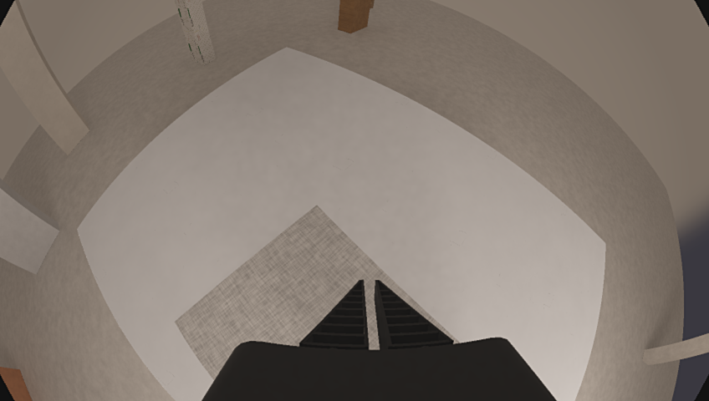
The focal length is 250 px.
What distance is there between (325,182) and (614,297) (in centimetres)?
210.8

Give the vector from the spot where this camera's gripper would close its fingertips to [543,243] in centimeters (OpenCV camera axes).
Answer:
(38.6, 3.1, 24.5)

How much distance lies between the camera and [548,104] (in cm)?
184.6

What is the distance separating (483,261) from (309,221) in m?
0.30

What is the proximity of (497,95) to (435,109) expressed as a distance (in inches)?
30.27

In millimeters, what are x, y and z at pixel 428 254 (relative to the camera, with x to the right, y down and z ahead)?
(118, 86, 373)

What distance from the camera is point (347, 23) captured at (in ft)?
6.05

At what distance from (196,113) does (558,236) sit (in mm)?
882

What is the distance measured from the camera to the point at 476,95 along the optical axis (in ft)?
5.39

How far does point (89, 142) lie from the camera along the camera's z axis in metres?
1.11

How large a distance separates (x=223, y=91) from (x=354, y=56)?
4.932 ft

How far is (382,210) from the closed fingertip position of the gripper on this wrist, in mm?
252

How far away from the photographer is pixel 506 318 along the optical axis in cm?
32.7

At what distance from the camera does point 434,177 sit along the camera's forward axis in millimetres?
446

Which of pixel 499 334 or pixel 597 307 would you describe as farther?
pixel 597 307

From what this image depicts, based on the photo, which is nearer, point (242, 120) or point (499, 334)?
point (499, 334)

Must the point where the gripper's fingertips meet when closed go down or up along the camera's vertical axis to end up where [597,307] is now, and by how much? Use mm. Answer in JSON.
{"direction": "down", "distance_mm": 192}

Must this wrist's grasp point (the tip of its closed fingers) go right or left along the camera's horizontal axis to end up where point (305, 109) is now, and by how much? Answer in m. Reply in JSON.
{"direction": "left", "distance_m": 0.115}

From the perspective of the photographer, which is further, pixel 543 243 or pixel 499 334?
pixel 543 243

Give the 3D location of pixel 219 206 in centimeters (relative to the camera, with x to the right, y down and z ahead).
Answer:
(-23.0, 1.1, 37.5)

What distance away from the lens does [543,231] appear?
0.41m

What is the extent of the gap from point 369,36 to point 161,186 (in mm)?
2221

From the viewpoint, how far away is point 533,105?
175.7 cm

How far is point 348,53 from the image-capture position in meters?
1.72

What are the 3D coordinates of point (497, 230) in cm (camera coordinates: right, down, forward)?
(27.0, 5.6, 40.6)
